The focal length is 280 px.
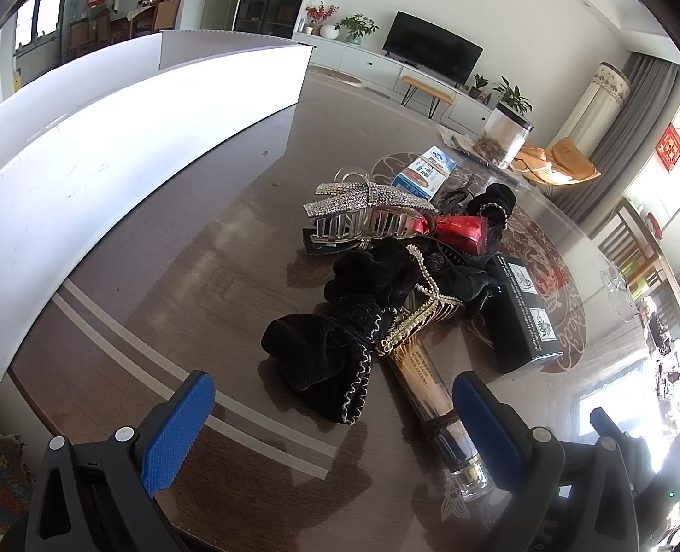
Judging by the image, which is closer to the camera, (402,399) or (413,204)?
(402,399)

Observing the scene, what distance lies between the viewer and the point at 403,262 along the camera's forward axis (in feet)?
0.506

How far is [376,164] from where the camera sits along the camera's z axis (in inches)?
12.52

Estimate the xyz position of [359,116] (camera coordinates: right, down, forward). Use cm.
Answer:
(3.3, -26.1, 41.0)

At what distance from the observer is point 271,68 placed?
0.253 m

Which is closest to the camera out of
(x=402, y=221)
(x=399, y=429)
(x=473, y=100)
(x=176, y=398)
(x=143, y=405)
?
(x=176, y=398)

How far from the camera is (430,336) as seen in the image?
0.630 ft

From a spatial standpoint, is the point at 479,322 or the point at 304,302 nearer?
the point at 304,302

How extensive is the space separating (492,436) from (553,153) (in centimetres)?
264.6

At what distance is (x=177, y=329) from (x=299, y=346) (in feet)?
0.254

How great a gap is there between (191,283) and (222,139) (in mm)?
179

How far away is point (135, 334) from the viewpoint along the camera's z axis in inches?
5.09

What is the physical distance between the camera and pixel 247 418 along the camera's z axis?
0.413 ft

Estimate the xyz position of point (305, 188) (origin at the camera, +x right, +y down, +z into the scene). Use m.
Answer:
(-0.031, -0.080, 0.248)

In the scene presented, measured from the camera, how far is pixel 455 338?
0.648 ft

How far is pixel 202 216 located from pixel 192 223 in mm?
10

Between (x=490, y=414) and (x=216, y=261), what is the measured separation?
0.175 metres

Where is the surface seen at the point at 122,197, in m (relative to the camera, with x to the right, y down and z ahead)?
(-0.160, -0.061, 0.159)

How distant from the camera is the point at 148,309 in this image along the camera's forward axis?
0.141m

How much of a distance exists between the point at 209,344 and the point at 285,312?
0.050 metres

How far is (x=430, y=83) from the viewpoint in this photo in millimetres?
2149

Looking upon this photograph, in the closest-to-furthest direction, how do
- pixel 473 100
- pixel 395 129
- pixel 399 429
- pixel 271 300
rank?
pixel 399 429 → pixel 271 300 → pixel 395 129 → pixel 473 100
